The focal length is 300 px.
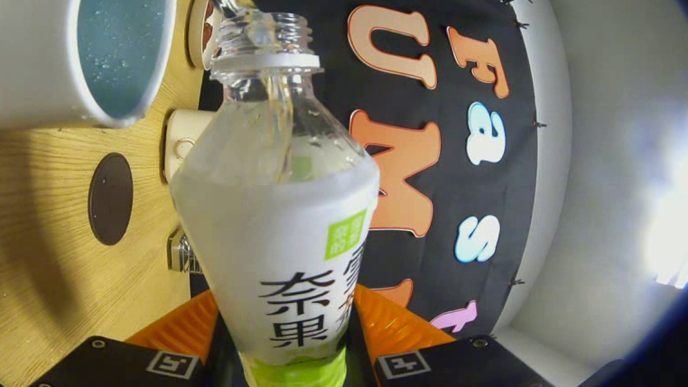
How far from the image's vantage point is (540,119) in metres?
1.169

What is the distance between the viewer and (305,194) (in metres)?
0.070

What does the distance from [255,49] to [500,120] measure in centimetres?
114.9

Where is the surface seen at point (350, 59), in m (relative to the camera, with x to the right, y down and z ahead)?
(0.030, -0.408, 0.717)

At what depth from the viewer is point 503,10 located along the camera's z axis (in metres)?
1.019

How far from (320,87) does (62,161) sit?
64.2 centimetres

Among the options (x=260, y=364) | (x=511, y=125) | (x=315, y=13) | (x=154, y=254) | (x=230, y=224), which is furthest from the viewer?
(x=511, y=125)

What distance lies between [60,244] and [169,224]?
0.302 meters

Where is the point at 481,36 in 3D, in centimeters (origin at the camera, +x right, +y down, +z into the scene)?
(58.7, -67.7, 93.1)

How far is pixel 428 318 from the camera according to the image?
969 millimetres

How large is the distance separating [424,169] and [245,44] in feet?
2.673

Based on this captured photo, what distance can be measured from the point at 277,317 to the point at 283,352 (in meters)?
0.031

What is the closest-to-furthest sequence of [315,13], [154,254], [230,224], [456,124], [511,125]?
[230,224]
[154,254]
[315,13]
[456,124]
[511,125]

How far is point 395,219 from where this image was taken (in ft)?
2.690

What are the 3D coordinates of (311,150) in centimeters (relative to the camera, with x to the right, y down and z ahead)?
(-0.8, -1.3, 7.5)

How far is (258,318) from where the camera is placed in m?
0.090

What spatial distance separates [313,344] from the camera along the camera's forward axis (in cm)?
10.3

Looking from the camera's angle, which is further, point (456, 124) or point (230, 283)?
point (456, 124)

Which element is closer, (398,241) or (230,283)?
(230,283)

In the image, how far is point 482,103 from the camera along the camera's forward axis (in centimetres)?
93.7

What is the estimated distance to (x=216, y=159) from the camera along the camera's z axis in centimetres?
7.1

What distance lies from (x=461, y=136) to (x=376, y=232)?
1.470 ft

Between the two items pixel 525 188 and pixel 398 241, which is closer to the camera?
pixel 398 241
